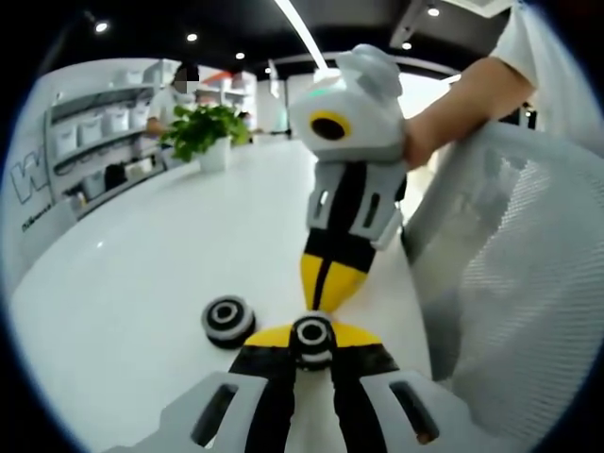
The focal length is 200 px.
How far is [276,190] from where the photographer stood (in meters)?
0.441

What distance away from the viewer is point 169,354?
112 millimetres

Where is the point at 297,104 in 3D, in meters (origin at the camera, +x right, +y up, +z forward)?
(-0.007, 0.083, 0.110)

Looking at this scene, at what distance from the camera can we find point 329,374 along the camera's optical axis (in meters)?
0.109

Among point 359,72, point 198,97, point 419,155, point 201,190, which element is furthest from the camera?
point 198,97

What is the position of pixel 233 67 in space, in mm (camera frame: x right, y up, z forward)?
(-1644, 3628, 3067)

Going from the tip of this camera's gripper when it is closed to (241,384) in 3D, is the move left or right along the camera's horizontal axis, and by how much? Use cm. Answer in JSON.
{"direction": "left", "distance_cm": 2.7}

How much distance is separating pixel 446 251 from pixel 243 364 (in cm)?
22.0

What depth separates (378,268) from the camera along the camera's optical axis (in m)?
0.201

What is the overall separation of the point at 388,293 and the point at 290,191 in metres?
0.316

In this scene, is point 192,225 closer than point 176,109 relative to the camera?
Yes

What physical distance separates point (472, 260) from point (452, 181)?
10.1 cm

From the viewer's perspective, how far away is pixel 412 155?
6.37 inches

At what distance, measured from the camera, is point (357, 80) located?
0.313ft

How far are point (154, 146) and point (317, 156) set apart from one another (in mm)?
3046

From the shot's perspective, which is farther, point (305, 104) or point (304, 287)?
point (304, 287)

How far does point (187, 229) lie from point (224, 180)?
313mm

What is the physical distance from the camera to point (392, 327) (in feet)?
0.448

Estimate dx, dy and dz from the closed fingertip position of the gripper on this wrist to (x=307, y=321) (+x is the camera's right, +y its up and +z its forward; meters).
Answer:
(-0.004, 0.003, 0.002)

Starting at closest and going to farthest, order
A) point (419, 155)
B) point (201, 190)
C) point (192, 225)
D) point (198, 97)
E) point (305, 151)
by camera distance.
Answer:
point (419, 155), point (192, 225), point (201, 190), point (305, 151), point (198, 97)

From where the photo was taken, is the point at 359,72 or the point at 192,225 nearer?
the point at 359,72

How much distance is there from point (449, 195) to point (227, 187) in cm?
49.3

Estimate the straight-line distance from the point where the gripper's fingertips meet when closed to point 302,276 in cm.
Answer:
4.6

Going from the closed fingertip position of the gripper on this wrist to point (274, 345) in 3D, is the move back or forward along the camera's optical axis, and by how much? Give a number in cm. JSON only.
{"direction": "back", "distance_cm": 3.1}

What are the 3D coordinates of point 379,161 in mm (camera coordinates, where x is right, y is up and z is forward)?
(53, 53, 136)

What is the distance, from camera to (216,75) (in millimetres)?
2631

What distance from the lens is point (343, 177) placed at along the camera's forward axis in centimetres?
15.7
